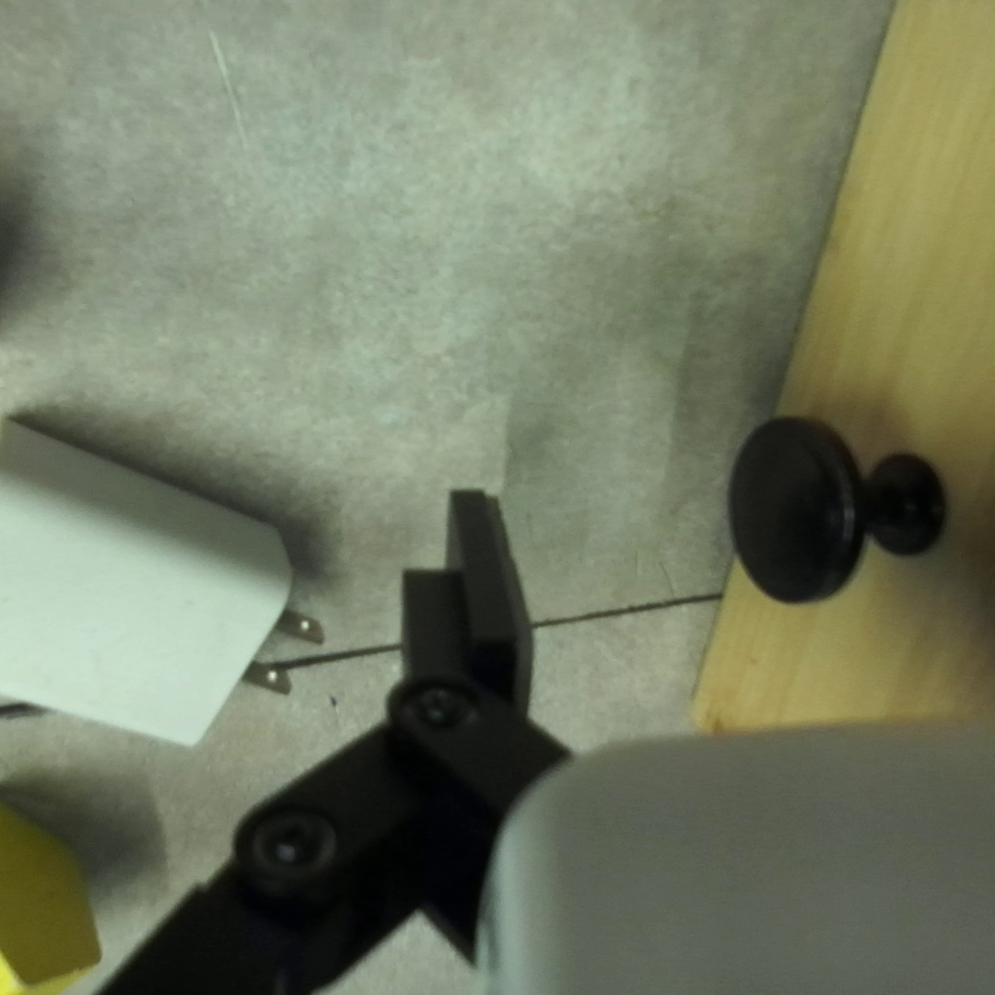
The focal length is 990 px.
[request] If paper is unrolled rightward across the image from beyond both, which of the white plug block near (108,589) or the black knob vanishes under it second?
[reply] the black knob
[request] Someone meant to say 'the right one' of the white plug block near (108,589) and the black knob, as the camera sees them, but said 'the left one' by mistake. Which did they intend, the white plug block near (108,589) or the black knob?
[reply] the black knob
